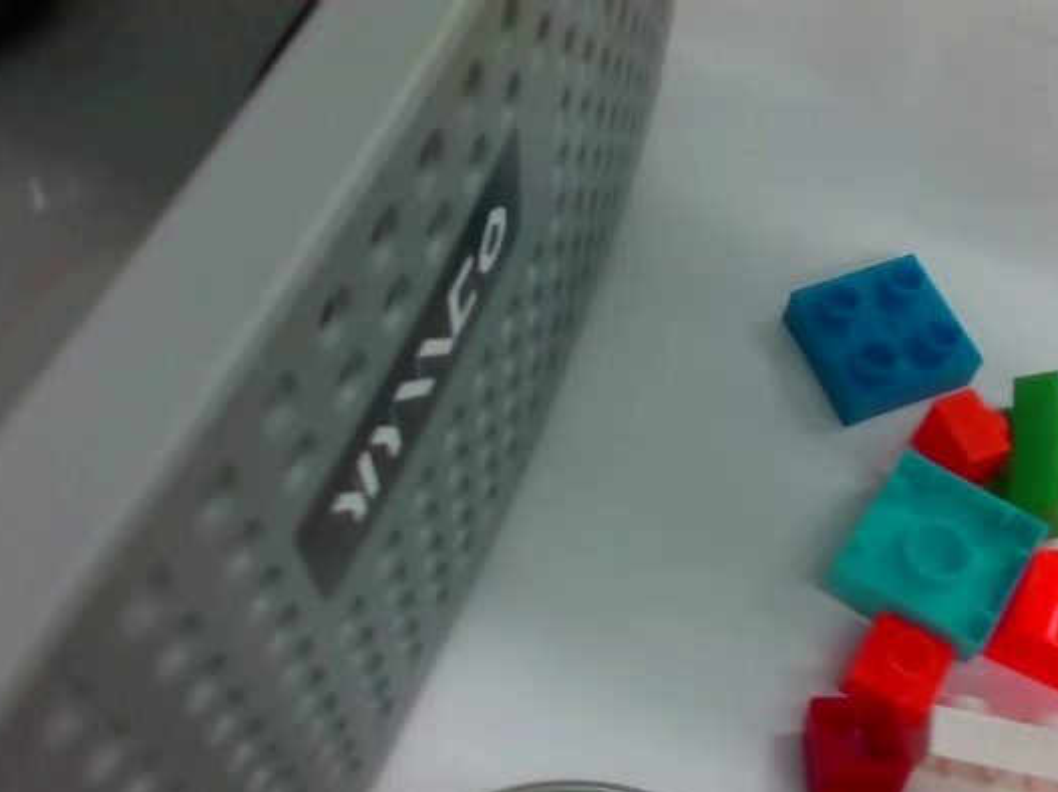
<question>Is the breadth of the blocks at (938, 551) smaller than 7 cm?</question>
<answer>Yes</answer>
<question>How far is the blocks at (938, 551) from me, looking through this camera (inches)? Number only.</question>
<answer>9.4</answer>
